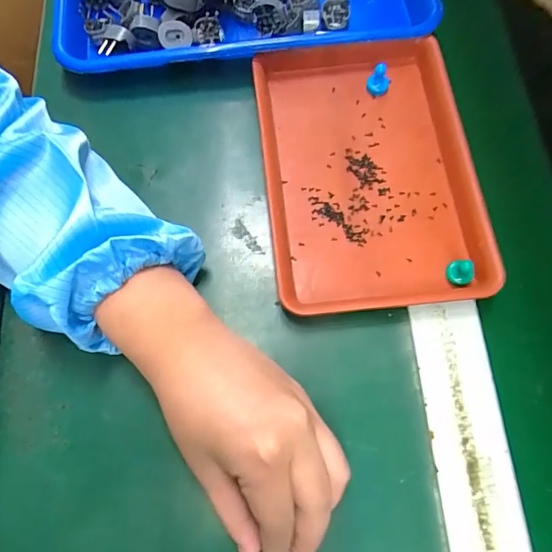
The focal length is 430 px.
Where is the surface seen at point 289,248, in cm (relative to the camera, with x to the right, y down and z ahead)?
(1.0, -2.1, 33.0)

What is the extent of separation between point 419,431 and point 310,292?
0.390ft

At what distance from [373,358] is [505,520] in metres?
0.12

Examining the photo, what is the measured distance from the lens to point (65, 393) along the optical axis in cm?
29.6

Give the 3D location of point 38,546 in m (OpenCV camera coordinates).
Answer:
(-0.147, 0.168, 0.269)

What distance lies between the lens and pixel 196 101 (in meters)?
0.38

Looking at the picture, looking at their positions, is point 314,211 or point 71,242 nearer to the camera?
point 71,242

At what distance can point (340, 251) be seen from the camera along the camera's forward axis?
12.97 inches

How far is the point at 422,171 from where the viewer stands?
350mm

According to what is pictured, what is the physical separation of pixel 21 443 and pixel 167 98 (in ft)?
0.96

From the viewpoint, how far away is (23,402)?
296mm

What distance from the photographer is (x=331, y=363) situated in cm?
30.8

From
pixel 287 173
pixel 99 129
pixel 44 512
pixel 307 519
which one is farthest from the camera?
pixel 99 129

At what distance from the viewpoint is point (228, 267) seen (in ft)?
1.08

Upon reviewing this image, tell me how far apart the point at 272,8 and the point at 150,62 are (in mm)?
113

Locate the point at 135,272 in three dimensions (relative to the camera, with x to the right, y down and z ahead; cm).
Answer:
(-8.6, -0.2, 26.6)

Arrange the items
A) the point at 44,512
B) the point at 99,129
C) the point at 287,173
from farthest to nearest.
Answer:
the point at 99,129 → the point at 287,173 → the point at 44,512

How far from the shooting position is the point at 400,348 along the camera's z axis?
12.14 inches

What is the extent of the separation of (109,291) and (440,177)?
26.2 cm

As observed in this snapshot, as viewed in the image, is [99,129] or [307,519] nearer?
[307,519]

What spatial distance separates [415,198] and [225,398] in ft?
0.70

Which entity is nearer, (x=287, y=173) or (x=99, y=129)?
(x=287, y=173)

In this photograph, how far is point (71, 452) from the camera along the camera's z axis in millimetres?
287
